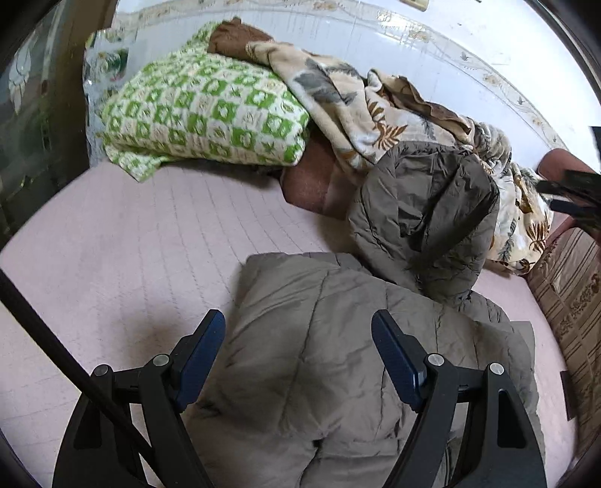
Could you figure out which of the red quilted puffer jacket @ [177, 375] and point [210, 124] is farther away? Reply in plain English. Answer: The camera can't see the red quilted puffer jacket from here.
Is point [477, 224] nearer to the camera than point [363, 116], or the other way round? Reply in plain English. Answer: Going with point [477, 224].
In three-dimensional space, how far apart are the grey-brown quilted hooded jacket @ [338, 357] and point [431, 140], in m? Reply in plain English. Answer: approx 0.503 meters
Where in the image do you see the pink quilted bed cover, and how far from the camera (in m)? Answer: [132, 233], 0.290 meters
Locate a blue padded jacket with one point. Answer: I can't find the blue padded jacket in this picture.
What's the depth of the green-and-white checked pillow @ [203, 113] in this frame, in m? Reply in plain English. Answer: 0.324 meters from the camera.
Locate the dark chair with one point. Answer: The camera can't see the dark chair from here.
